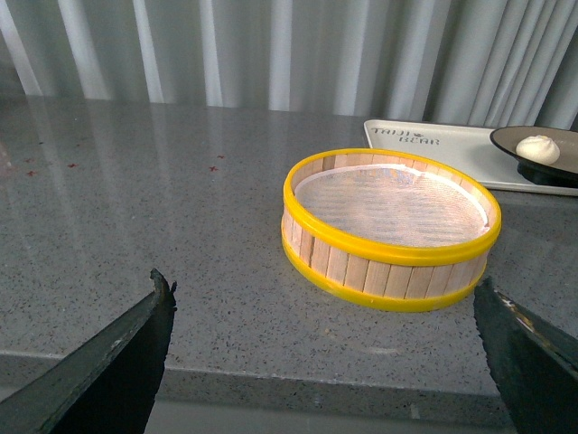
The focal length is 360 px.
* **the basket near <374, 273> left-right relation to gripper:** Right.
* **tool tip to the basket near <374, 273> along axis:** 16.1 cm.
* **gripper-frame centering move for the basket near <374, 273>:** Right 6.3 cm, down 11.7 cm.
